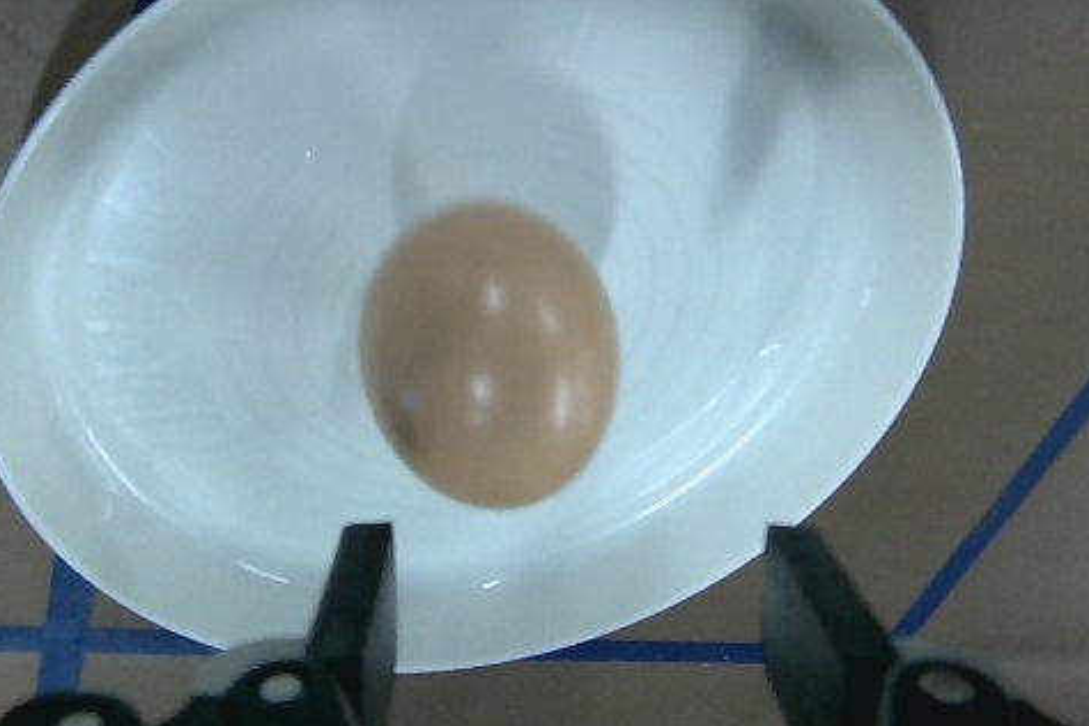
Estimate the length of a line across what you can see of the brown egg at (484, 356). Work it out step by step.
True span: about 5.3 cm
Edge pixels: (361, 356), (616, 356)
Span in the image = 616 - 361 = 255 px
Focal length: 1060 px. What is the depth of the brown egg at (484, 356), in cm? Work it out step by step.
Distance from the camera = focal length * true span / span in the image = 1060 * 5.3 / 255 = 22.0 cm
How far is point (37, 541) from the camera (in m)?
0.233
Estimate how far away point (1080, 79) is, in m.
0.215
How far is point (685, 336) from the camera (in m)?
0.228
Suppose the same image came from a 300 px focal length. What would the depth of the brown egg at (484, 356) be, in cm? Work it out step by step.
Distance from the camera = focal length * true span / span in the image = 300 * 5.3 / 255 = 6.2 cm
